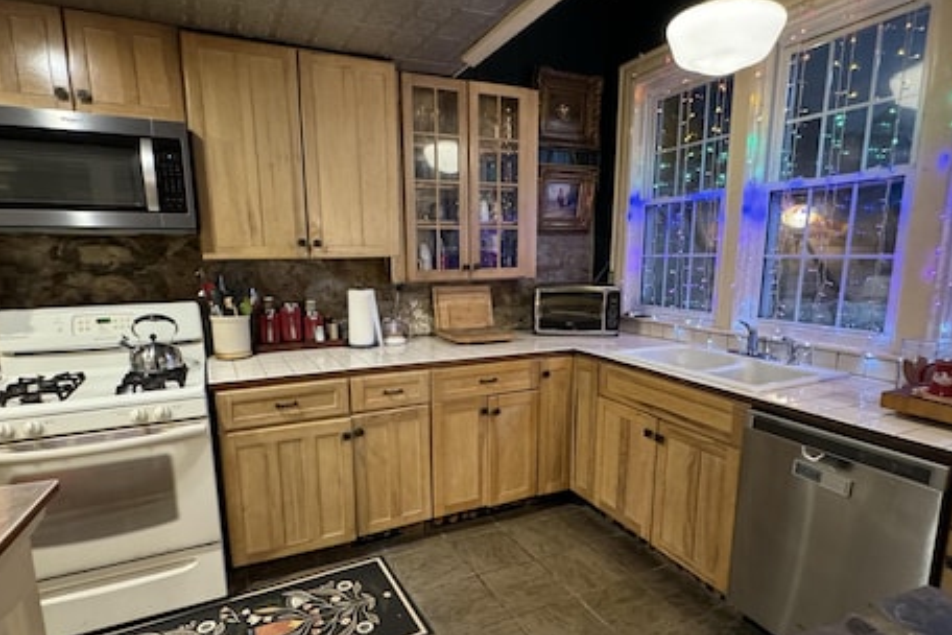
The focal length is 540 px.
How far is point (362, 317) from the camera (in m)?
2.844
